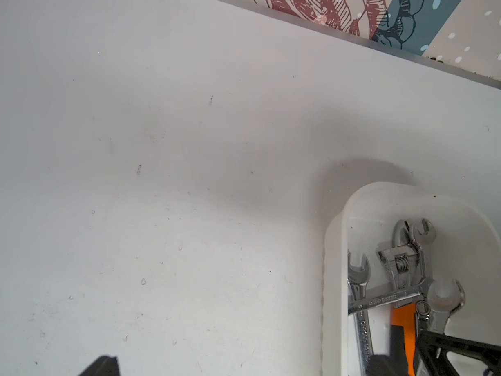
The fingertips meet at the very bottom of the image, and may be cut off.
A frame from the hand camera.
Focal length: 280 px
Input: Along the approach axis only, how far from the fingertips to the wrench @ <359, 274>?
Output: roughly 178 millimeters
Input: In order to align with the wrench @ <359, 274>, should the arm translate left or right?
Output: right
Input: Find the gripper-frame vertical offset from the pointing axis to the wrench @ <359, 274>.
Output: down: 108 millimeters
